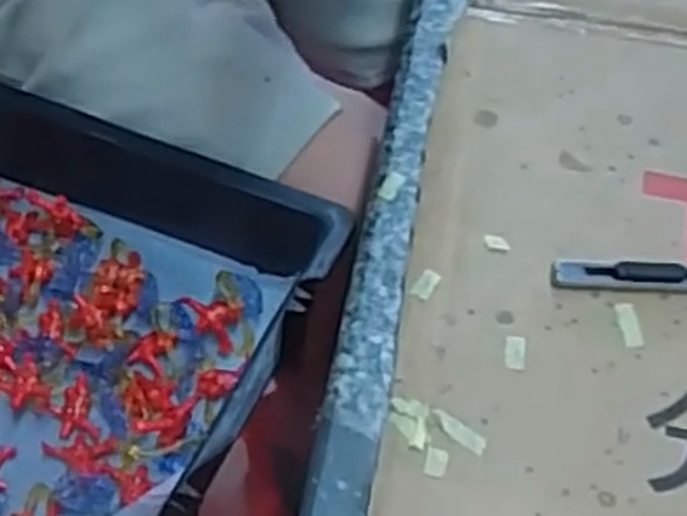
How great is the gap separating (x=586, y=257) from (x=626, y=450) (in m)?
0.088

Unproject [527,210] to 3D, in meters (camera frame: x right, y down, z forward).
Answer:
(0.079, -0.020, 0.449)

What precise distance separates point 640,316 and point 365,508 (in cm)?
14.3

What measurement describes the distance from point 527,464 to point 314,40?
2.160 ft

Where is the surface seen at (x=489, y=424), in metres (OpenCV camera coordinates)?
(0.054, 0.063, 0.381)

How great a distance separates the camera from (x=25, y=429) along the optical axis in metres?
0.621

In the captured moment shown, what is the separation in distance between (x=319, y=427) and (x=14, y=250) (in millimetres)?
397

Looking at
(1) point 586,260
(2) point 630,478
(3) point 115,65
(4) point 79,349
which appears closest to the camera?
(2) point 630,478

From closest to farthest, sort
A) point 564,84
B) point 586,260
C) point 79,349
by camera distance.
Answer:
point 586,260, point 564,84, point 79,349

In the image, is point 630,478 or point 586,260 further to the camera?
point 586,260

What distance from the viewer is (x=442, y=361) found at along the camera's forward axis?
39.9cm

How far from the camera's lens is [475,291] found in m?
0.421

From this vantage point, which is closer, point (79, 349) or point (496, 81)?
point (496, 81)

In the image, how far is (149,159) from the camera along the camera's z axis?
0.676 meters

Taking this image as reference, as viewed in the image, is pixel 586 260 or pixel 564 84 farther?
pixel 564 84

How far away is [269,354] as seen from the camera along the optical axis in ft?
1.889

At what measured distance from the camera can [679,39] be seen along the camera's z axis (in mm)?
532

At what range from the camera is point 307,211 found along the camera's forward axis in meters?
0.654

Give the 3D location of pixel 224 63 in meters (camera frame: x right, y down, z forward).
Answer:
(-0.087, -0.140, 0.714)

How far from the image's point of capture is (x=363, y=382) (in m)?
0.397

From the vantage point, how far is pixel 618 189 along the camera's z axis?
46.4cm

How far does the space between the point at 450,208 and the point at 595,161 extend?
2.86 inches

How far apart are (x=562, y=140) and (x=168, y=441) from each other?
296 mm
